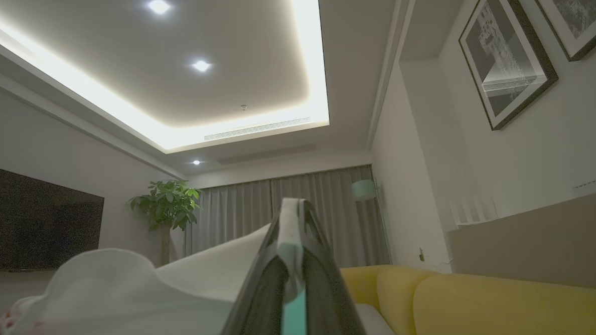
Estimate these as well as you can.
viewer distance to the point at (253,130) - 3.21 metres.
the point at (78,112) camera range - 2.36 metres.
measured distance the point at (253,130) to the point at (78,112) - 1.79 metres.
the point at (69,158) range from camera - 2.28 metres.
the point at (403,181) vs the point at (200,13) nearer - The point at (200,13).
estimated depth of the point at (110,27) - 1.84 metres.
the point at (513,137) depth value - 1.19 metres.
